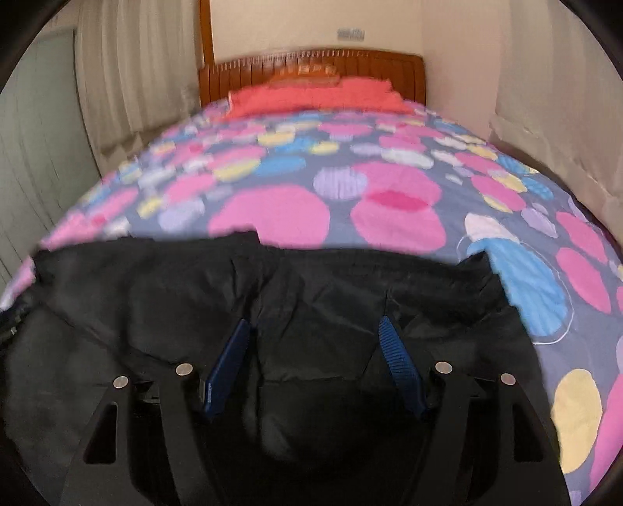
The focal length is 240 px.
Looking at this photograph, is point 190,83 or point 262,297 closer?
point 262,297

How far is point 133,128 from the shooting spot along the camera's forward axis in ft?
3.903

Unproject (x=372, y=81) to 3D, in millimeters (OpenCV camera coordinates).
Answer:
(306, -960, 988)

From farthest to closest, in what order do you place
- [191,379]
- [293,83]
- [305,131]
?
[293,83]
[305,131]
[191,379]

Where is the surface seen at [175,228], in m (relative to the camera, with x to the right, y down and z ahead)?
(-0.192, -0.045, 0.288)

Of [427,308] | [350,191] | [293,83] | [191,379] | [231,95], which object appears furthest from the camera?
[231,95]

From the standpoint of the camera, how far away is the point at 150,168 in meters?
0.544

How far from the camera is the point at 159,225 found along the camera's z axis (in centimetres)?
29.9

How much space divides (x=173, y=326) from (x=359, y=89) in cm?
116.8

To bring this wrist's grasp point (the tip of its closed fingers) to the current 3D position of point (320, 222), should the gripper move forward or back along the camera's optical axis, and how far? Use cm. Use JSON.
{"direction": "forward", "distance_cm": 14.0}

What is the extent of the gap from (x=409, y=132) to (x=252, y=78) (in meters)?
1.147

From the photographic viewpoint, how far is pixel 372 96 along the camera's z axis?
0.877 m

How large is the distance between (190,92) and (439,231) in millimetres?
1711

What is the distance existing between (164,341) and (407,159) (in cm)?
46.7

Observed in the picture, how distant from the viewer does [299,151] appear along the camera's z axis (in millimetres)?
458

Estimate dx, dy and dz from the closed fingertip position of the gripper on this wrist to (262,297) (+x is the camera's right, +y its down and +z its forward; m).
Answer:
(-0.035, -0.013, 0.020)

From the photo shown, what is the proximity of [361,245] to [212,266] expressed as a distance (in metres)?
0.144

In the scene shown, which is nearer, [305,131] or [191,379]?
[191,379]

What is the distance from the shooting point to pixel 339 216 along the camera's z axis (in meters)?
0.276

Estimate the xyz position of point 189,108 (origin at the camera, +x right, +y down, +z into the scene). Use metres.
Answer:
(-0.863, -1.044, 1.224)

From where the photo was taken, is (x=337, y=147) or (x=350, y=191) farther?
(x=337, y=147)

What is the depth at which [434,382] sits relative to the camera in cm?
6.3

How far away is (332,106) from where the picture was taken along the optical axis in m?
0.869

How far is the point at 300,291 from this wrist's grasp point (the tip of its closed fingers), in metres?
0.030

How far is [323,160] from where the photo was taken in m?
0.409

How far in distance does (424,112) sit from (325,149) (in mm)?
855

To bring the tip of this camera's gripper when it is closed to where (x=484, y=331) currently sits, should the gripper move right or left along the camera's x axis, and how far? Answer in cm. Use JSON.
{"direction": "right", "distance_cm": 11.4}
